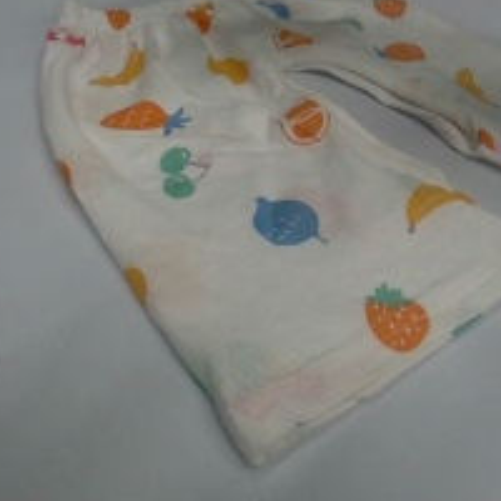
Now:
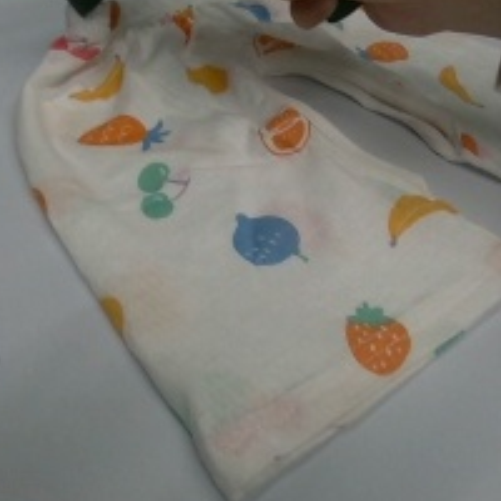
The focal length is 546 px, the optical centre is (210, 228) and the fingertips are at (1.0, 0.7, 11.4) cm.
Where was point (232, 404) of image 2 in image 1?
[254, 373]
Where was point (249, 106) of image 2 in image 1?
[269, 97]
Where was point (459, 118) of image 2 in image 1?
[476, 116]
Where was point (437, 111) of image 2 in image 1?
[453, 108]
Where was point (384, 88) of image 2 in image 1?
[402, 85]
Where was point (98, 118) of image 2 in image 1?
[120, 103]
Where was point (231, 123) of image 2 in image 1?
[252, 113]
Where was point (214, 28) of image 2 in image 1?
[234, 23]
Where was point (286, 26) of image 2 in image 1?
[306, 23]
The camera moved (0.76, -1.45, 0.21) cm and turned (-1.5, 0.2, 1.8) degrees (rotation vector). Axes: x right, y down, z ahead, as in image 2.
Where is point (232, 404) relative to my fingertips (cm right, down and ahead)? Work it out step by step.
In image 1: (254, 373)
Lens distortion: small
With the camera's turn undone = (254, 373) rotated by (1.5, -0.2, -1.8) degrees = (256, 356)
Parallax in y = 356 − 404 = -48 px
Pixels from centre = 356 − 228 = 128 px
Depth = (focal length × move down − pixels from centre × move ahead) / parallax = (546 × (-1.45) − 128 × 0.21) / (-48) = (-791.7 − 26.88) / (-48) = -818.58 / (-48) = 17.1 cm
Right of the camera = (x − centre x) × depth / focal length = (232 − 210) × 17.1 / 546 = 0.7 cm
Down from the camera = (y − centre y) × depth / focal length = (404 − 228) × 17.1 / 546 = 5.5 cm
From the fingertips = (right, down, depth) − fingertips = (0.7, 5.5, 17.1) − (1.0, 0.7, 11.4) = (-0.3, 4.8, 5.7) cm
Would closing now pinch that exact spot? no
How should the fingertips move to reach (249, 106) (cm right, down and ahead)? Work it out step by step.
In image 1: (269, 97)
Lens distortion: small
With the camera's turn undone = (269, 97) rotated by (1.5, -0.2, -1.8) degrees = (263, 80)
Parallax in y = 80 − 106 = -26 px
Pixels from centre = 80 − 228 = -148 px
Depth = (focal length × move down − pixels from centre × move ahead) / parallax = (546 × (-1.45) − (-148) × 0.21) / (-26) = (-791.7 − (-31.08)) / (-26) = -760.62 / (-26) = 29.3 cm
Right of the camera = (x − centre x) × depth / focal length = (249 − 210) × 29.3 / 546 = 2.1 cm
Down from the camera = (y − centre y) × depth / focal length = (106 − 228) × 29.3 / 546 = -6.5 cm
From the fingertips = (right, down, depth) − fingertips = (2.1, -6.5, 29.3) − (1.0, 0.7, 11.4) = (1.1, -7.2, 17.9) cm
Would closing now pinch that exact spot? no
